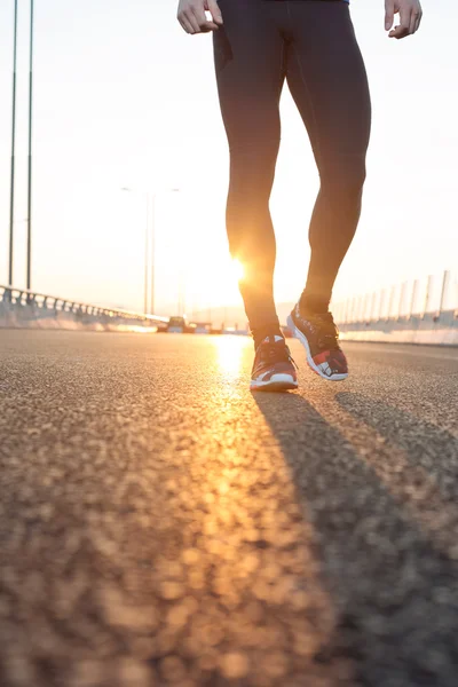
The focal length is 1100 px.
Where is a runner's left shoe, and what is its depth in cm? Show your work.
Pixel: (320, 344)
Opposite edges: (297, 305), (341, 379)
Size in the image = √((341 - 297)² + (379 - 305)²) = 86 px
Physical size ≈ 20.0 cm
Distance = focal length × physical size / size in the image = 1100 × 20.0 / 86 = 255.8 cm
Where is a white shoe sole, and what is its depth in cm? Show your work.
Pixel: (309, 355)
Opposite edges: (286, 317), (333, 380)
Size in the image = √((333 - 286)² + (380 - 317)²) = 79 px
Physical size ≈ 18.9 cm
Distance = focal length × physical size / size in the image = 1100 × 18.9 / 79 = 263.2 cm
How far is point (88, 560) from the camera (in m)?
1.355
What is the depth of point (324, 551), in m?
1.384
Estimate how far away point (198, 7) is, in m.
2.455
